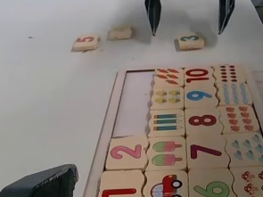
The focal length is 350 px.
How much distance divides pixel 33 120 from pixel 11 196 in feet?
0.787

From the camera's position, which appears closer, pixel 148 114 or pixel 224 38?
pixel 148 114

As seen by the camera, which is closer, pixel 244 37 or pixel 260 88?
pixel 260 88

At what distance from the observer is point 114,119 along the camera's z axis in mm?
290

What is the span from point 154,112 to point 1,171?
123 mm

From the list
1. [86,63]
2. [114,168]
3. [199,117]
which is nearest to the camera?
[114,168]

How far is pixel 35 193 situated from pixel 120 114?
22.3cm

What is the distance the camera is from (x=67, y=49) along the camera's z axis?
42.7 cm

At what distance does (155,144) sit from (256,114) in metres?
0.088

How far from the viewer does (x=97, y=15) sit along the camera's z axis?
517 mm

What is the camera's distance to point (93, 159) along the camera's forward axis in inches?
9.87

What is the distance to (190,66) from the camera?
14.13 inches

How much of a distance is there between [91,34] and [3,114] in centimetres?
17.5

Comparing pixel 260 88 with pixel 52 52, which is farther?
pixel 52 52

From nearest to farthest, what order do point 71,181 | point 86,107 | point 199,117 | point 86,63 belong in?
1. point 71,181
2. point 199,117
3. point 86,107
4. point 86,63

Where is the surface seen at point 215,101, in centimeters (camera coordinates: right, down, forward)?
(7.0, 0.2, 29.0)

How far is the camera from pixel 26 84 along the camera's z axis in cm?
36.3

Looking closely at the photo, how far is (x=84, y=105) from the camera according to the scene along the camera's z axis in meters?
0.316

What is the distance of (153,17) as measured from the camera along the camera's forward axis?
16.99 inches

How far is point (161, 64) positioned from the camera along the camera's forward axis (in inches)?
14.55

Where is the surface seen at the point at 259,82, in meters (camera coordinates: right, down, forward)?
(0.118, -0.015, 0.319)

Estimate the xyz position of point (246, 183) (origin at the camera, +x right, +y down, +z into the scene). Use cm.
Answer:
(7.1, 5.3, 20.8)

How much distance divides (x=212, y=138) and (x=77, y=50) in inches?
8.92
